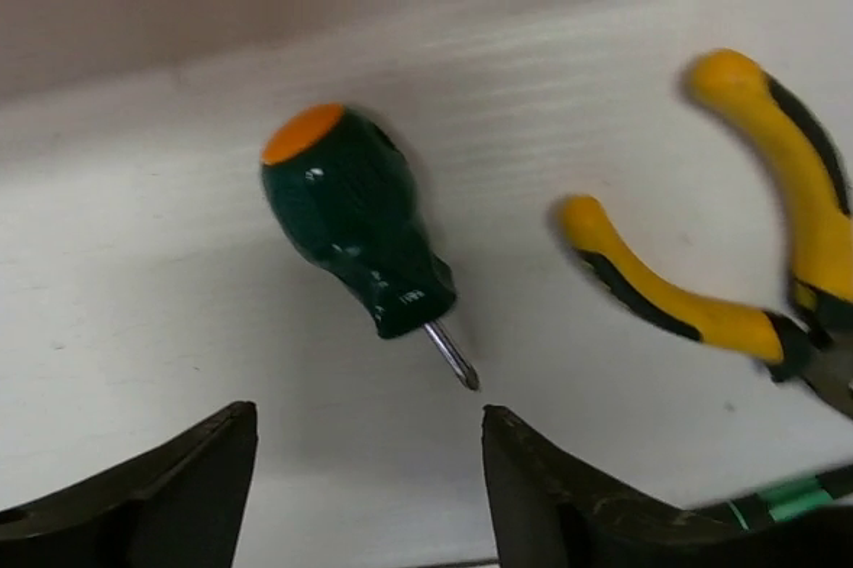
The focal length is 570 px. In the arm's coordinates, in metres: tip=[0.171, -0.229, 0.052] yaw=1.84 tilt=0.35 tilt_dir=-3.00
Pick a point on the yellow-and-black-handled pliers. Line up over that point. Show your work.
Yellow-and-black-handled pliers: at (727, 83)
Where the gripper would land: (365, 344)
Gap right in the image ≈ 0.086 m
Gap up in the image ≈ 0.078 m
Image right, in the arm's axes = (cos(yaw), sin(yaw)) = (cos(1.84), sin(1.84)) = (-0.266, 0.964)
Image up, in the arm's axes = (-sin(yaw), cos(yaw)) = (-0.964, -0.266)
Move = gap right * image right + gap up * image up = 0.086 * (-0.266, 0.964) + 0.078 * (-0.964, -0.266) = (-0.098, 0.062) m
New position = tip + move = (0.171, -0.229) + (-0.098, 0.062) = (0.073, -0.167) m
Distance to move = sqrt((-0.098)^2 + 0.062^2) = 0.116 m
Lined up already (within 0.02 m)? 0.116 >= 0.02, so no
